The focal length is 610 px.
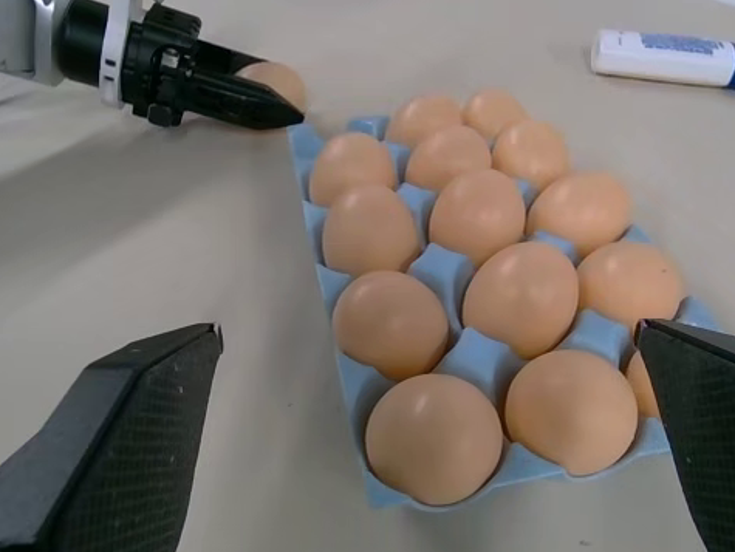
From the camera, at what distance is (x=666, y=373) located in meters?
0.093

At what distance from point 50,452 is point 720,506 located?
0.080 meters

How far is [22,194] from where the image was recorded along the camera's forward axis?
0.366 meters

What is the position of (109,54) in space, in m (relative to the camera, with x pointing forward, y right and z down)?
(0.359, -0.148, -0.127)

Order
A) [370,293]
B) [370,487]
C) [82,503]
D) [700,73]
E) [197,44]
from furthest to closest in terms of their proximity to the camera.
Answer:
[700,73], [197,44], [370,293], [370,487], [82,503]

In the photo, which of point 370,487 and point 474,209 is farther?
point 474,209

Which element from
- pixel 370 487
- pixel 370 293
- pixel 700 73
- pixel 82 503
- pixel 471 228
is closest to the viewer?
pixel 82 503

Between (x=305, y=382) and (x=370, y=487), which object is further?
(x=305, y=382)

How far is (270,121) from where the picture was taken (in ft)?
1.293

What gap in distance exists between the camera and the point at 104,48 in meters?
0.357

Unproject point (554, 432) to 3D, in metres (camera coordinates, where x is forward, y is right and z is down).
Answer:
(0.186, 0.058, 0.049)

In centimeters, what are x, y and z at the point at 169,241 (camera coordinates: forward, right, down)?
(32.4, -10.3, -1.8)

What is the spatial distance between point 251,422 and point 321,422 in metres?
0.026

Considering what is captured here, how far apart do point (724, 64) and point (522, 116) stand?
0.242 meters

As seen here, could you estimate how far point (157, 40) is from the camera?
0.365 meters

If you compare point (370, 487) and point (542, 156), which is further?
point (542, 156)

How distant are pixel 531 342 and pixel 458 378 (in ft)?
0.119

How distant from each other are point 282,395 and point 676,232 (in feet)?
0.753

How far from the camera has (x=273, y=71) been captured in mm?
400

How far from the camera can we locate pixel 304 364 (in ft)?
0.842

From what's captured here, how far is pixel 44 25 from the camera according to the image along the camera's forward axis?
353 mm

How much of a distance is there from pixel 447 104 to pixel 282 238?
0.119 m

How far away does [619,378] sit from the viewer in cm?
19.4
